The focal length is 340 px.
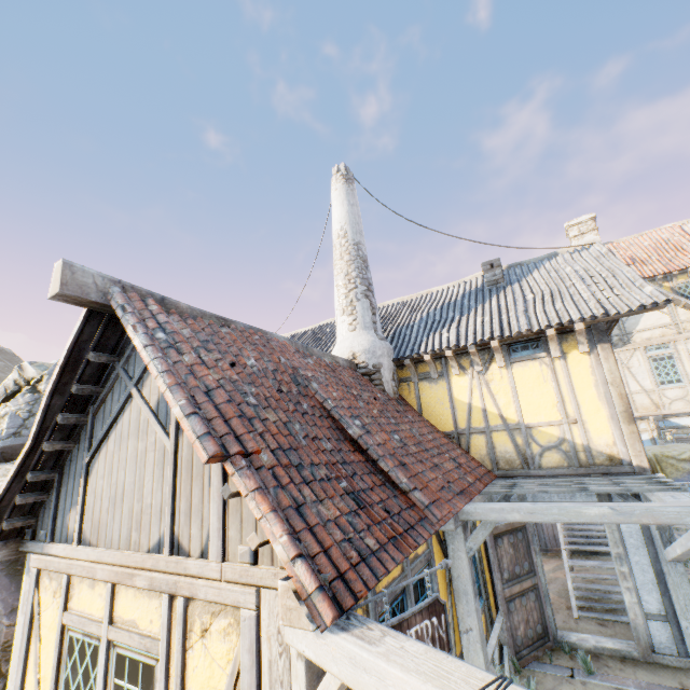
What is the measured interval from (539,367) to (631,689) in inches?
206

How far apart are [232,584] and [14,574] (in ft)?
25.3

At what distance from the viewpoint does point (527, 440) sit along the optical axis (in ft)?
23.9

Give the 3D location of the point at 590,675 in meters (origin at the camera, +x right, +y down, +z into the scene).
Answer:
(3.97, 5.35, 5.58)

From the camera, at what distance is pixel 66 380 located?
386 centimetres

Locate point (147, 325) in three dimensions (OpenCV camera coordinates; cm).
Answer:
(-201, -20, 351)

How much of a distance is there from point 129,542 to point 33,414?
307 inches

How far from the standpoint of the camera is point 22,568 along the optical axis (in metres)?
7.00

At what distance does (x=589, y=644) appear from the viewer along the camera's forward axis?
20.3ft

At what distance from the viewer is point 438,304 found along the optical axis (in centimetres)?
1077

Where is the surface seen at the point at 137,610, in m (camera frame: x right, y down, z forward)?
(-1.83, 2.34, 3.04)

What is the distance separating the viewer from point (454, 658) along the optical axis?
63.5 inches

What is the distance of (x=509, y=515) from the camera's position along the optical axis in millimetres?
4609

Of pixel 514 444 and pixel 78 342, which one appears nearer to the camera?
pixel 78 342

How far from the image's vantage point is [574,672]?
569 centimetres

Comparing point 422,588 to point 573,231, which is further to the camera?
point 573,231

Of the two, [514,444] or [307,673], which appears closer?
[307,673]

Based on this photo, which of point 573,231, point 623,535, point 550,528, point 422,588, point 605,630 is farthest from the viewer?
point 573,231

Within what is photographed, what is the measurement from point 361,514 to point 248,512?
3.32ft

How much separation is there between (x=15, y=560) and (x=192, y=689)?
7.31 metres

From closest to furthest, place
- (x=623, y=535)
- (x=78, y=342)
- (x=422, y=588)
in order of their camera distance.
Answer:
(x=78, y=342), (x=422, y=588), (x=623, y=535)

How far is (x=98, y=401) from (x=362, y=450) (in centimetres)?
327

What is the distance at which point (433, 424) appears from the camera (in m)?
8.37
